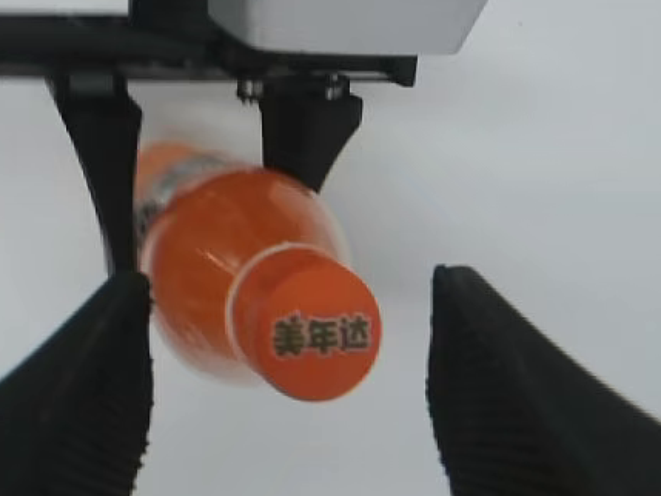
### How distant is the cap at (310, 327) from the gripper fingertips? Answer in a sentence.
Measured from the fingertips, the cap at (310, 327) is 4 cm away.

